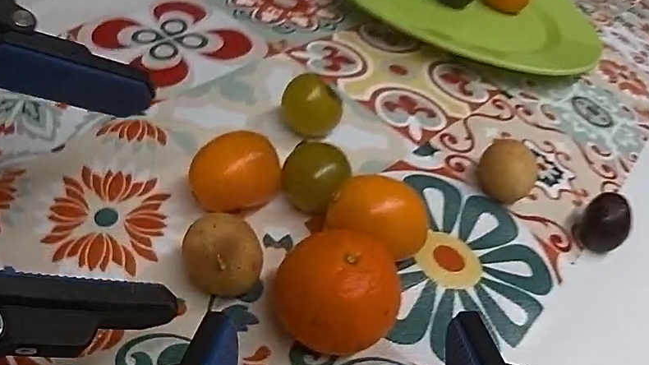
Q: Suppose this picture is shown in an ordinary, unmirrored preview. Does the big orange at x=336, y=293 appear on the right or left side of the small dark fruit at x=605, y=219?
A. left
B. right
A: A
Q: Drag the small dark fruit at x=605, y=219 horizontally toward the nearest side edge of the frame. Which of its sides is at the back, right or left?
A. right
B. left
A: B
